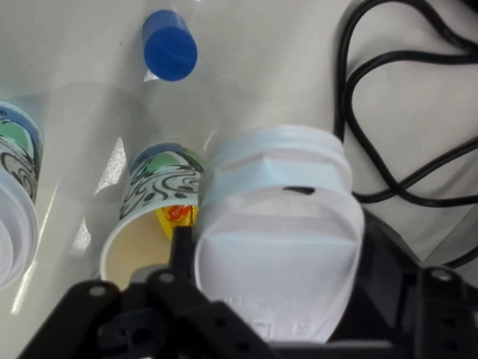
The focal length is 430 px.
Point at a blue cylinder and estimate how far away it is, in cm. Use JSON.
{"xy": [169, 43], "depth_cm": 23.4}
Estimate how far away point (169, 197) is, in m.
0.228
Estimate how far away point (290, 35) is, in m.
0.298
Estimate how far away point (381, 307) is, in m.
0.146
